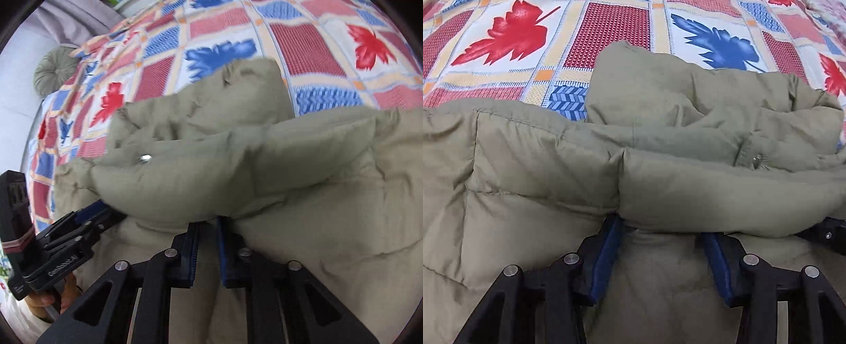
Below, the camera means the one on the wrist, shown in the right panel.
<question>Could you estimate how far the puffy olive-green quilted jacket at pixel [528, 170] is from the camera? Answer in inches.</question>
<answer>3.8 in.</answer>
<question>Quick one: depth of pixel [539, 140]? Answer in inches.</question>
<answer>3.6 in.</answer>
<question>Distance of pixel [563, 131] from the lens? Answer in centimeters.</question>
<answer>9.5 cm.</answer>
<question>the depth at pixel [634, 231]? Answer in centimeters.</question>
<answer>11.5 cm.</answer>
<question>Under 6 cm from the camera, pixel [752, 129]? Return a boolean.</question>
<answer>False</answer>
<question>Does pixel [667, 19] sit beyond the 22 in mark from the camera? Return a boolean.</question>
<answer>False</answer>
